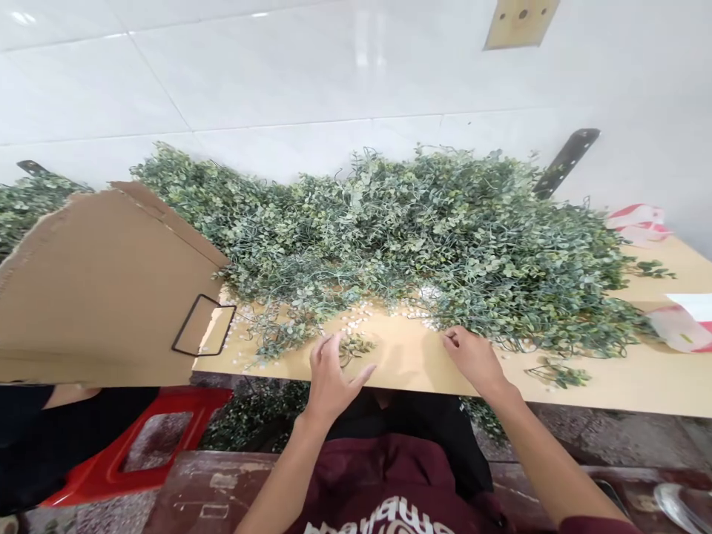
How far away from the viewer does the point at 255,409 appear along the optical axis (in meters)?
1.002

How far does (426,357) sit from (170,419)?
1.380 metres

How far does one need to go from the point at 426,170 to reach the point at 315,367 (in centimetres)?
57.2

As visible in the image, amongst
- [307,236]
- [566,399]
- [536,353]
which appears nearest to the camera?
[566,399]

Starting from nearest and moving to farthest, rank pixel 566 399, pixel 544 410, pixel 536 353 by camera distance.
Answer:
pixel 566 399
pixel 536 353
pixel 544 410

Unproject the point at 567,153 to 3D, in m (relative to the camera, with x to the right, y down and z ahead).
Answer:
(0.485, -0.344, 0.559)

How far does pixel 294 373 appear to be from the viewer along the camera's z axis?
1.465ft

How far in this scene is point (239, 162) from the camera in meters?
0.653

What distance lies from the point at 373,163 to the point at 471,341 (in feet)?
1.724

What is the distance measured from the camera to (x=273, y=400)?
1.047m

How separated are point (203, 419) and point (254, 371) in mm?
837

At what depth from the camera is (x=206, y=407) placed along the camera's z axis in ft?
3.096

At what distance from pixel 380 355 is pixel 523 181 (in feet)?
1.738

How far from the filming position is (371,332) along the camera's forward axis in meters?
0.497

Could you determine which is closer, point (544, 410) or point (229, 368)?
point (229, 368)

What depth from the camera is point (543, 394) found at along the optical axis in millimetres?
402

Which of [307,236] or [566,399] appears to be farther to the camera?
[307,236]

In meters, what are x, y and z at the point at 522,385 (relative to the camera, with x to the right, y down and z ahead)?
(0.285, 0.269, 0.413)

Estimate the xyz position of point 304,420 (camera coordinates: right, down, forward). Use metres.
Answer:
(-0.079, 0.306, 0.350)

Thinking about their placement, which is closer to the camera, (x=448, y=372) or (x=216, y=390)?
(x=448, y=372)

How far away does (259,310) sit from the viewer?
548 millimetres

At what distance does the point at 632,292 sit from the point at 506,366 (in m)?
0.366

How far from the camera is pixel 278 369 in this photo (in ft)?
1.489
